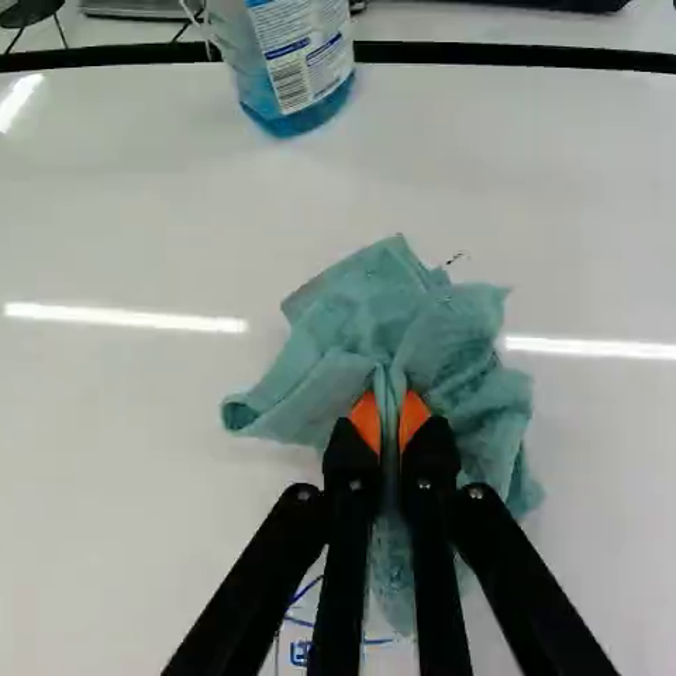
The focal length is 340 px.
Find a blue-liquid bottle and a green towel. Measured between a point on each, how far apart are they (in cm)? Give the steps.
Blue-liquid bottle: pixel (288, 48), depth ≈ 24.6 cm
Green towel: pixel (382, 323), depth ≈ 15.2 cm
Difference in the image plane ≈ 22.4 cm
Depth difference = 24.6 - 15.2 = 9.4 cm
Distance = sqrt(difference in the image plane^2 + depth difference^2) = sqrt(22.4^2 + 9.4^2) = 24.3 cm
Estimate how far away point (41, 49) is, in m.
0.351
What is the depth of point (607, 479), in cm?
20.4
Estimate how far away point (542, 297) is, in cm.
24.8
